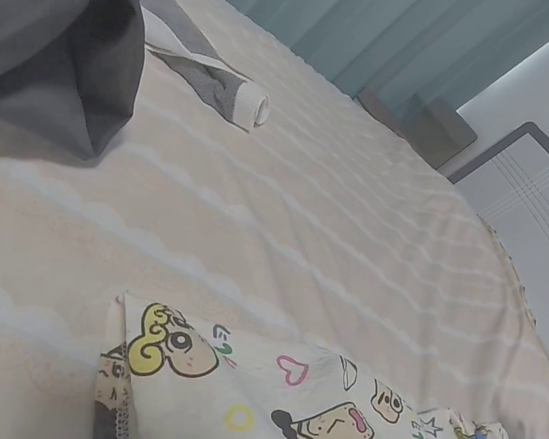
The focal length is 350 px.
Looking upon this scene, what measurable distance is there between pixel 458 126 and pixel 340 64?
0.534 meters

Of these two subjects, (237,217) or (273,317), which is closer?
(273,317)

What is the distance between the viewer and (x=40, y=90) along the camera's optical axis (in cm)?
15.3

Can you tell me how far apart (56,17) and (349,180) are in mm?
463

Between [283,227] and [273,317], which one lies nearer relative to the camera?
[273,317]

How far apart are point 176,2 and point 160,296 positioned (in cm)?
42.5

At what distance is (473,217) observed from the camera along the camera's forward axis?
74.2cm

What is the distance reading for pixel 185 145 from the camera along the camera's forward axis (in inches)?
11.48

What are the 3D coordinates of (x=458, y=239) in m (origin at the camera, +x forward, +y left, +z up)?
(0.673, -0.373, -0.026)

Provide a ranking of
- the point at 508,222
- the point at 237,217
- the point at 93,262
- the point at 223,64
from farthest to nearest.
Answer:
the point at 508,222 → the point at 223,64 → the point at 237,217 → the point at 93,262

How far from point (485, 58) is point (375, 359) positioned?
5.246 ft

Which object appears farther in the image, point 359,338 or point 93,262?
point 359,338

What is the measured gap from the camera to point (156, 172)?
24.1cm

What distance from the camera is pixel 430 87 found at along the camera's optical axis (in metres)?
1.517

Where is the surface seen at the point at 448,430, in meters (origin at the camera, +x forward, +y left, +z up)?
(0.272, -0.174, -0.188)

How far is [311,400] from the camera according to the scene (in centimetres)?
18.0

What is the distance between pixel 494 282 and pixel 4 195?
715mm

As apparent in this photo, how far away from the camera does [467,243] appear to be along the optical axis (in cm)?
66.6

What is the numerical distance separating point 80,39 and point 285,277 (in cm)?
20.7

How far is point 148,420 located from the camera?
0.376ft

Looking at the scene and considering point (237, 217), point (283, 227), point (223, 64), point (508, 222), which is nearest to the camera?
point (237, 217)

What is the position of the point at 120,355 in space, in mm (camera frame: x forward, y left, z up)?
(137, 70, -60)

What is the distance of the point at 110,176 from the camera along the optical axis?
0.680 feet
